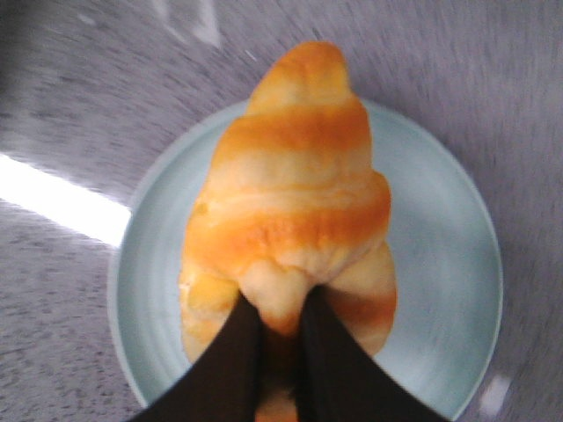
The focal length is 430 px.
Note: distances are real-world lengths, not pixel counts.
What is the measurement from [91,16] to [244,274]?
195mm

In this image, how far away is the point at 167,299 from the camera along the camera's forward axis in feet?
0.777

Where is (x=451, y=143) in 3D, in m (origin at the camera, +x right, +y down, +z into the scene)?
(0.100, -0.033, 0.252)

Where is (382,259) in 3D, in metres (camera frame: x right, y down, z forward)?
(0.031, 0.018, 0.131)

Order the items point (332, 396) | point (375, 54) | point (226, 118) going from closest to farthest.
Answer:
1. point (332, 396)
2. point (226, 118)
3. point (375, 54)

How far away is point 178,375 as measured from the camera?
23.8cm

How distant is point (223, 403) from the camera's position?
0.065 meters

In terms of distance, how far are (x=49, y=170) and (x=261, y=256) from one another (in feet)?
0.580

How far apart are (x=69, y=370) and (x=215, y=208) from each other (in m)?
0.181

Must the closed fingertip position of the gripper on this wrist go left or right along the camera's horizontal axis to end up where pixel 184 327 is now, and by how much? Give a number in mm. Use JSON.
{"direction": "left", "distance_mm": 31}

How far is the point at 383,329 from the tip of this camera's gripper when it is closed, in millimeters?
32

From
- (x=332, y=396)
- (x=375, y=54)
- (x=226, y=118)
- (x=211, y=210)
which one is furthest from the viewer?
(x=375, y=54)

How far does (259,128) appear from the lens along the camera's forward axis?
0.118m

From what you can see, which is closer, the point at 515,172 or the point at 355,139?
the point at 355,139

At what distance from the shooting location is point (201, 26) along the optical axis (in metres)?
0.239

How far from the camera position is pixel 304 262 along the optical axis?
111 millimetres

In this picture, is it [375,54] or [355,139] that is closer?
[355,139]

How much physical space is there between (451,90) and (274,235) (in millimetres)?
188

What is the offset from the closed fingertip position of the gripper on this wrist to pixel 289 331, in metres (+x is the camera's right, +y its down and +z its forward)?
(-0.001, -0.004, -0.024)

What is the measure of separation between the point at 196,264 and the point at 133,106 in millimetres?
147

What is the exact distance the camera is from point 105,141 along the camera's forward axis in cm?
23.9

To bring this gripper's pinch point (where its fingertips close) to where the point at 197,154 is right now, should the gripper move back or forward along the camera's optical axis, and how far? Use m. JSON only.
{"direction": "forward", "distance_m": 0.105}

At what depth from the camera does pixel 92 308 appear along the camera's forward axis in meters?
0.240

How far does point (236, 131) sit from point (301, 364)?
0.068 m

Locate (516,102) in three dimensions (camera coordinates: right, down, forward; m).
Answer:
(0.139, -0.057, 0.255)

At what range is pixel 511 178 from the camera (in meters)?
0.257

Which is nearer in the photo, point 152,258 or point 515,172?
point 152,258
